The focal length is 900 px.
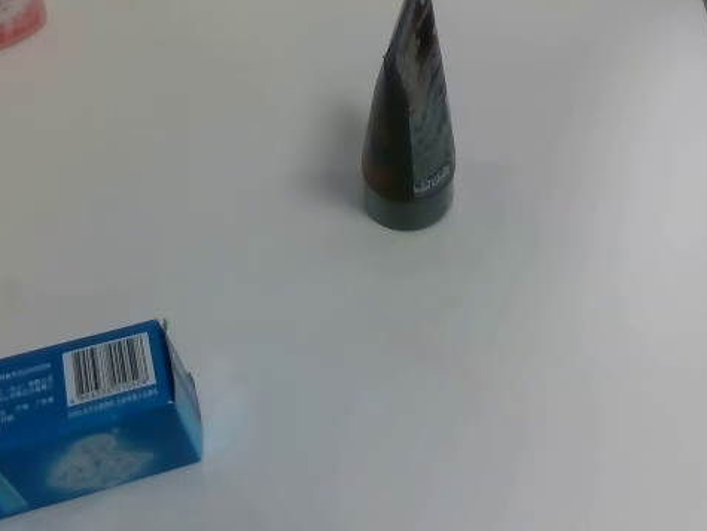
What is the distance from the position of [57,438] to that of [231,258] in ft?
0.54

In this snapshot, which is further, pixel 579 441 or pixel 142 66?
pixel 142 66

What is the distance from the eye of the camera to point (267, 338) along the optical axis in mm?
456

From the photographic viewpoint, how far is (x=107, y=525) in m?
0.39

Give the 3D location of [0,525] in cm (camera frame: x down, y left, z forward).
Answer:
(11.2, 15.2, 39.2)

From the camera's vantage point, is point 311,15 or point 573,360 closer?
point 573,360

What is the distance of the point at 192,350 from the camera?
0.45m

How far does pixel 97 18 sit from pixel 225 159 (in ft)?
0.56

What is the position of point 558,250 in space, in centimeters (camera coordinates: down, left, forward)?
(-0.8, -11.1, 49.4)

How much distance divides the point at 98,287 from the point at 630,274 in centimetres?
28.0

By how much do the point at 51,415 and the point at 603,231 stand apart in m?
0.30

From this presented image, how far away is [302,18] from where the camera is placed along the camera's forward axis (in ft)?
2.05

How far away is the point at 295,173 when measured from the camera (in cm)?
53.1

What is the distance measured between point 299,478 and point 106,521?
3.36 inches

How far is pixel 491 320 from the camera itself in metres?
0.46

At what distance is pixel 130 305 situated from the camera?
468 millimetres

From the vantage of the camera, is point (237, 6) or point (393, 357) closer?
point (393, 357)

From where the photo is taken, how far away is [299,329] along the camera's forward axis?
1.507ft

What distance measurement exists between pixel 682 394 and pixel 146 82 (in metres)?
0.37

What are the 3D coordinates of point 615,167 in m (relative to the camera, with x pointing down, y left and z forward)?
(-0.057, -0.153, 0.534)

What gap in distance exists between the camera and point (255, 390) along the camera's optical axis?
0.44m
